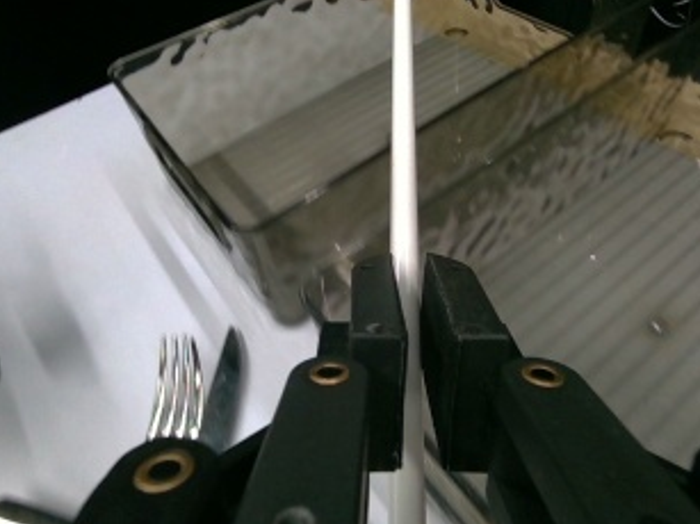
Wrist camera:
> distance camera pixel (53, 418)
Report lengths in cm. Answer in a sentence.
From the lens, pixel (53, 418) is about 23.1 centimetres away.
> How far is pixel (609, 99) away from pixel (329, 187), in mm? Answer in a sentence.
From pixel (609, 99) to pixel (329, 187) it is 137 millimetres.
